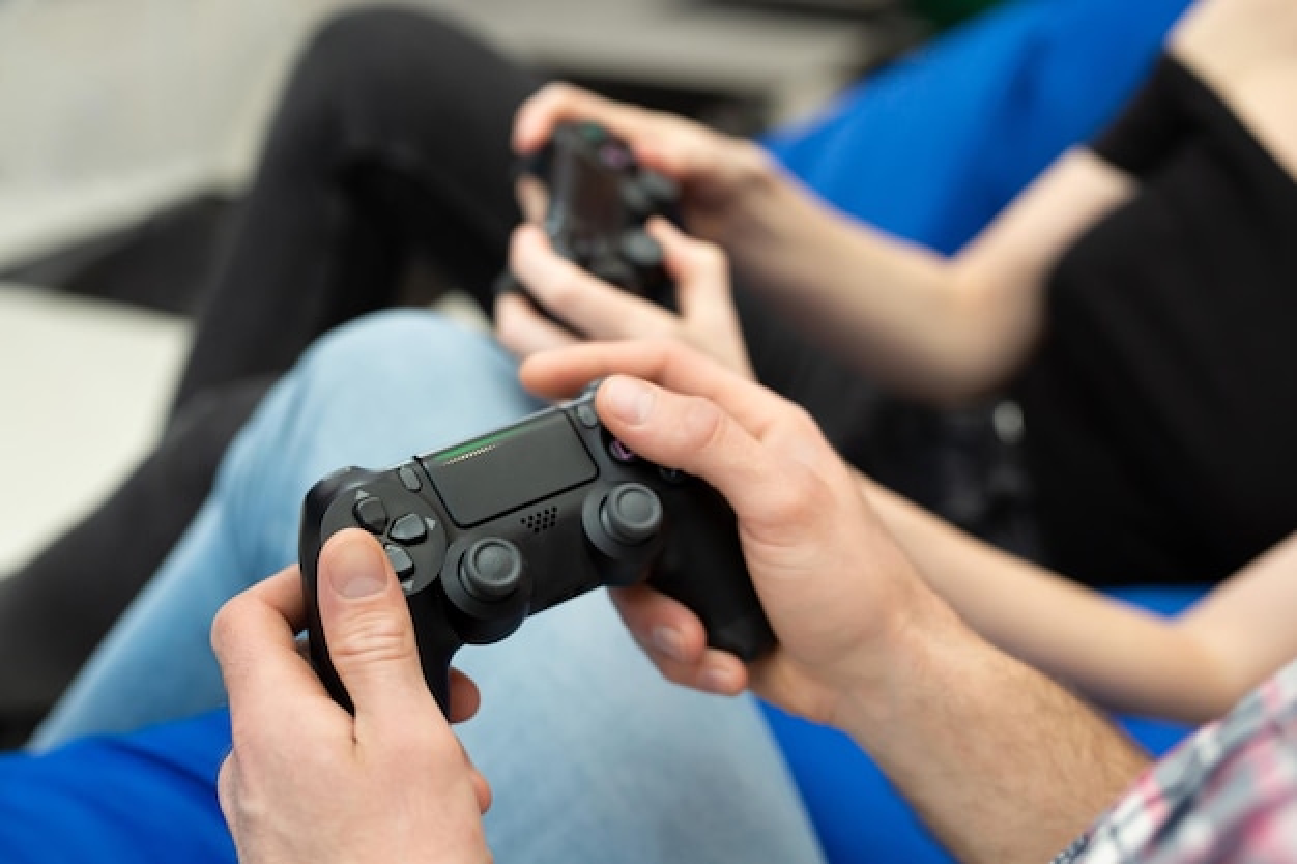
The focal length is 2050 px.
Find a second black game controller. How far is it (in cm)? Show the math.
Pixel: (533, 535)
Opposite edges: (301, 535), (736, 539)
Size in the image = √((736 - 301)² + (539 - 535)²) = 435 px
Physical size ≈ 14.3 cm
Distance from the camera = focal length × physical size / size in the image = 2050 × 14.3 / 435 = 67.4 cm
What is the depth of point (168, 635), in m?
0.859
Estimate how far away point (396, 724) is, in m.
0.600
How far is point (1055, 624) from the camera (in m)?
0.878
